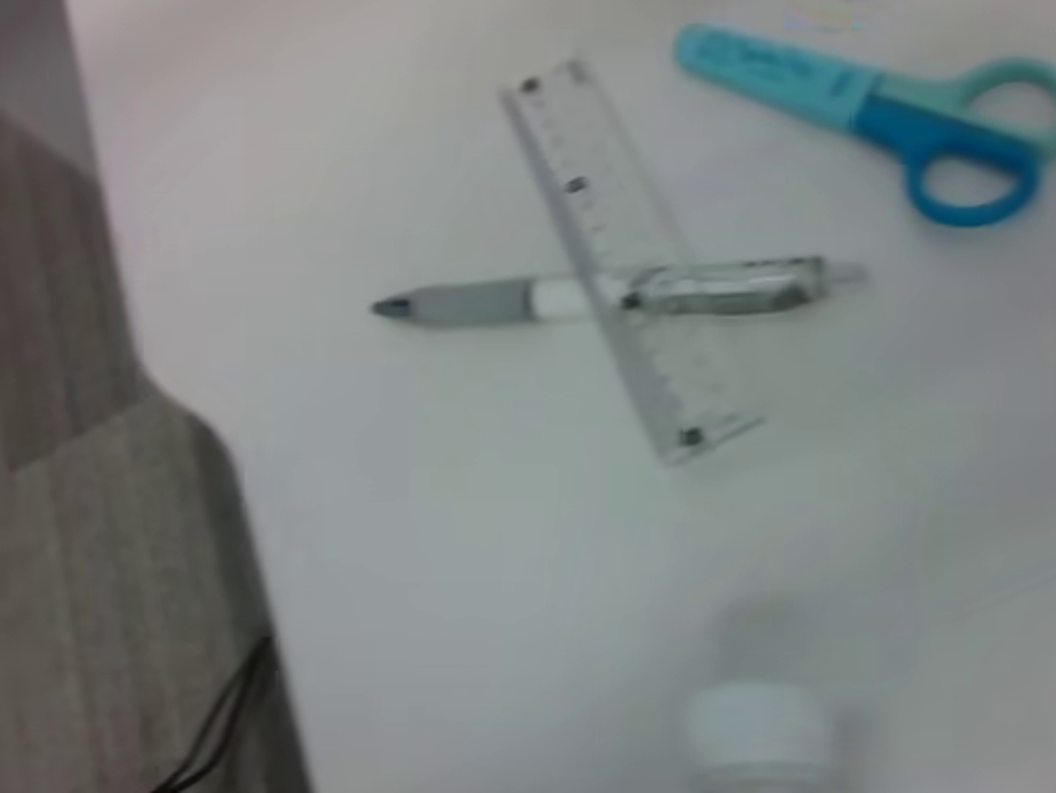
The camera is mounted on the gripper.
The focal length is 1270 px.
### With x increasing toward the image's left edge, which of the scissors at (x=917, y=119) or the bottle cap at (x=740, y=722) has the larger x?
The bottle cap.

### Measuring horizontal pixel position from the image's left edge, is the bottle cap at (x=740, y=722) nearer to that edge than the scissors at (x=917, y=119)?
Yes.

